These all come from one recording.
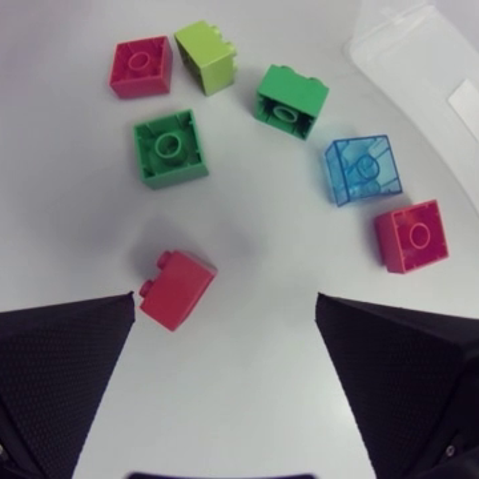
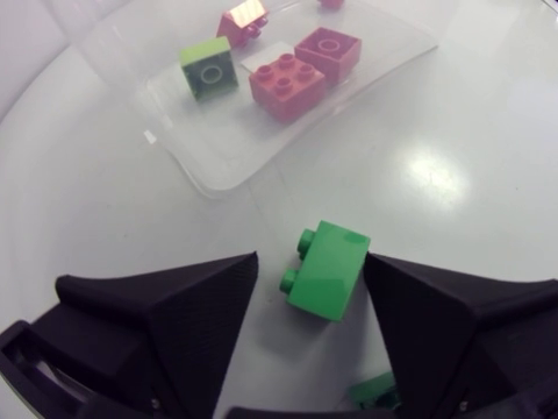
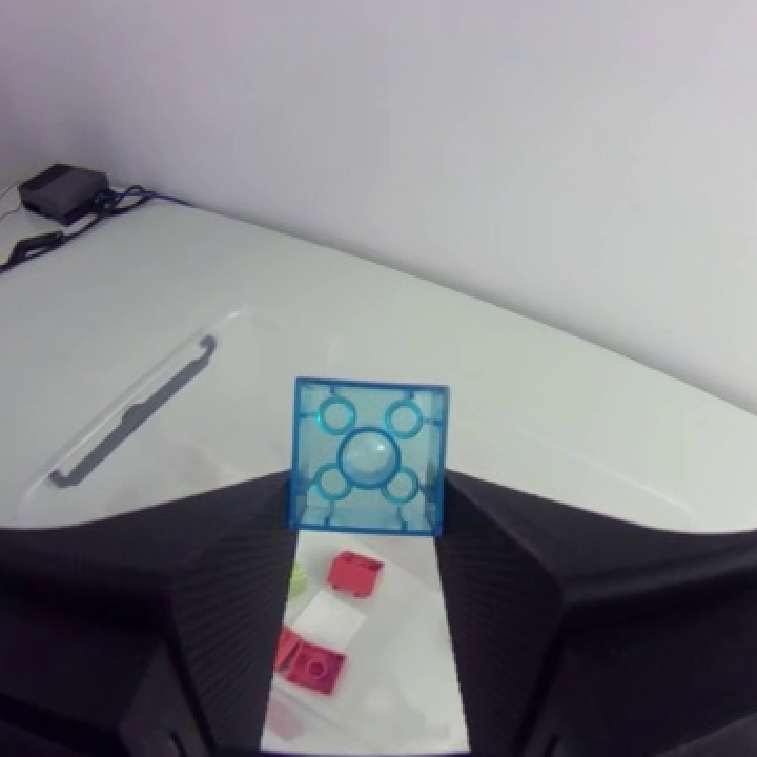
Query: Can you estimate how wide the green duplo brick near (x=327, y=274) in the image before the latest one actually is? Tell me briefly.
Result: About 0.020 m.
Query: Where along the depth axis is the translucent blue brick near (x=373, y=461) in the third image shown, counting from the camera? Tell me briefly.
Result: I'd estimate 0.095 m.
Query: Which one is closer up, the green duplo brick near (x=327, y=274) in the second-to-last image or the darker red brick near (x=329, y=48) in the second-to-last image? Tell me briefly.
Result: The green duplo brick sits closer.
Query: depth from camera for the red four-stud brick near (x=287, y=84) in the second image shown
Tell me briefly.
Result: Somewhere near 0.133 m.
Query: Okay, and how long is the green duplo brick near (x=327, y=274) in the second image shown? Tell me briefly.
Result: Approximately 0.030 m.
